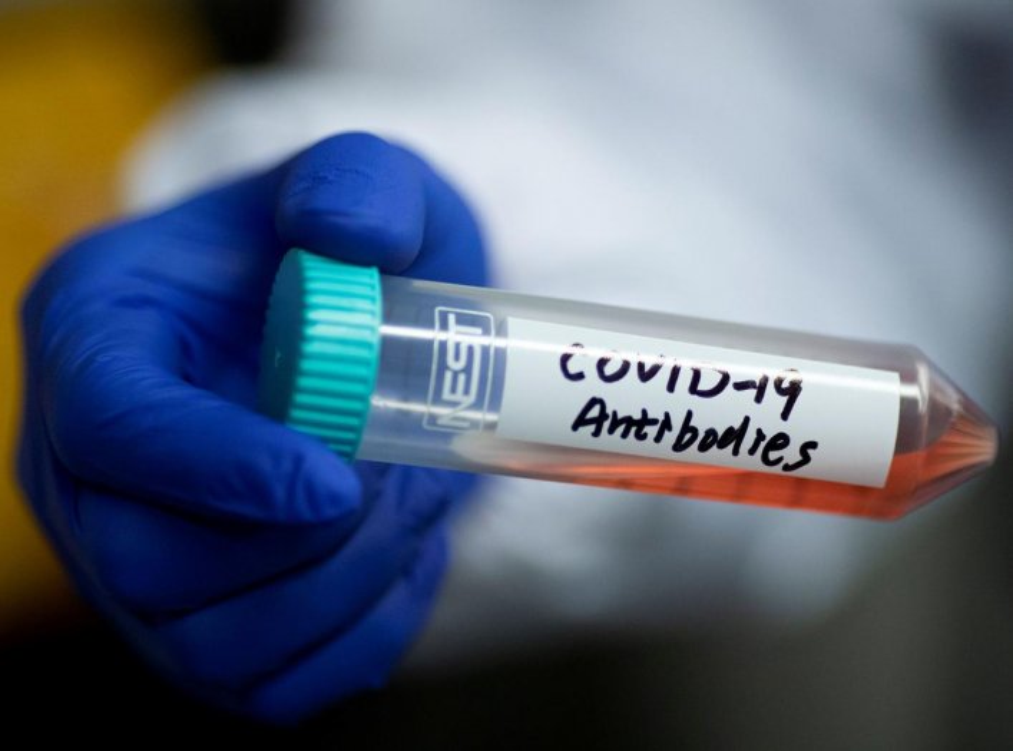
Query: open gripper how much for the plastic centrifuge tube at (611, 394) (inches)? Roughly is fine.
Result: 1 inch
Query: Along whichever side is longest, how long is the plastic centrifuge tube at (611, 394) (inches)? Roughly is fine.
Result: 5 inches
Query: What is the true 3D distance from the teal screw cap at (321, 348) to the plastic centrifuge tube at (611, 394) (inches)? Roughly is fine.
Result: 2 inches
Query: What is the distance between the camera and the white label on tube at (697, 404) (inches)? Roughly is fine.
Result: 9 inches
Query: The plastic centrifuge tube at (611, 394) — depth (inches)? Roughly is fine.
Result: 9 inches
